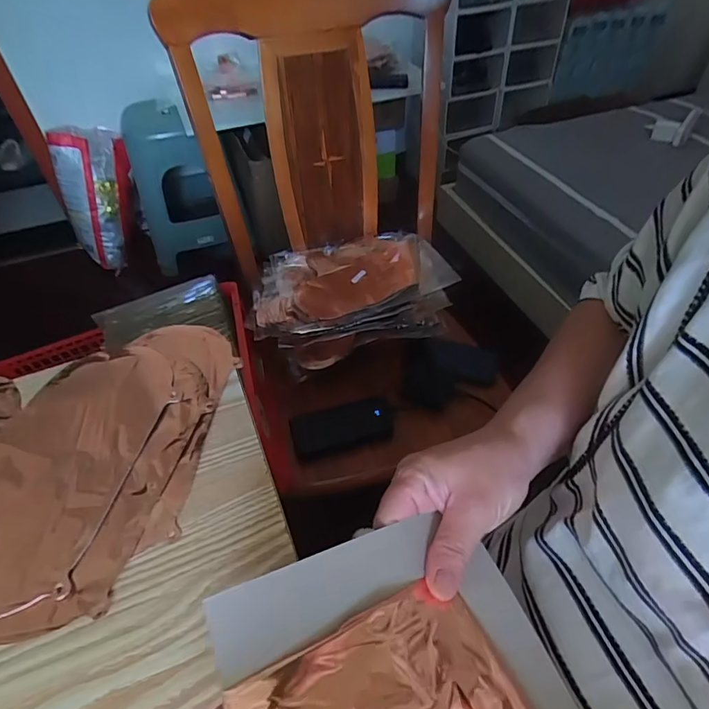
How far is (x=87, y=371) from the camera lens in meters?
0.422

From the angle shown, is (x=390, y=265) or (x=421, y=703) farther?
(x=390, y=265)

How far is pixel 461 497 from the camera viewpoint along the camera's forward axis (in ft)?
0.903

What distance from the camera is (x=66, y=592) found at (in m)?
0.293

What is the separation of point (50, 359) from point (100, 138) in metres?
1.265

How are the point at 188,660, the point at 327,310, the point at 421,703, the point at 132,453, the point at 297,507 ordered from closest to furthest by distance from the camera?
the point at 421,703 → the point at 188,660 → the point at 132,453 → the point at 297,507 → the point at 327,310

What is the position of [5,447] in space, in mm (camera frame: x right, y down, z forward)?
(-275, 73, 367)

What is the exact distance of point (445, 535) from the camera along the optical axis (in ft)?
0.885

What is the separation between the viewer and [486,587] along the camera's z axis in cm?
27.0

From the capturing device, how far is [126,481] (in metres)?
0.342

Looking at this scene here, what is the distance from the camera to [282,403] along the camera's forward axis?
0.744 meters

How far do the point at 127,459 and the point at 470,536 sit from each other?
0.257 meters

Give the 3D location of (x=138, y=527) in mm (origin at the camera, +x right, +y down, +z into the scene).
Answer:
(-148, 118, 319)

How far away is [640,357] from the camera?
266 millimetres

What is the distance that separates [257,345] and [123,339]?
219 mm

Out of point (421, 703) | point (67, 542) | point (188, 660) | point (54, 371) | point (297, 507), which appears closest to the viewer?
point (421, 703)

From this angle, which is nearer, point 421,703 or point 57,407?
point 421,703

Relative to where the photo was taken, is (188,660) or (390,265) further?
(390,265)

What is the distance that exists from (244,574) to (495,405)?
577 mm

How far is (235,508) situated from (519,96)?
2.613 meters

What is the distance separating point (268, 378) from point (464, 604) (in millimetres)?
556

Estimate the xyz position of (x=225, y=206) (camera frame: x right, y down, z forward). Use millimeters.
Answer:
(-214, -244, 772)

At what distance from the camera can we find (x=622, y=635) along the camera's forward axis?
260 millimetres
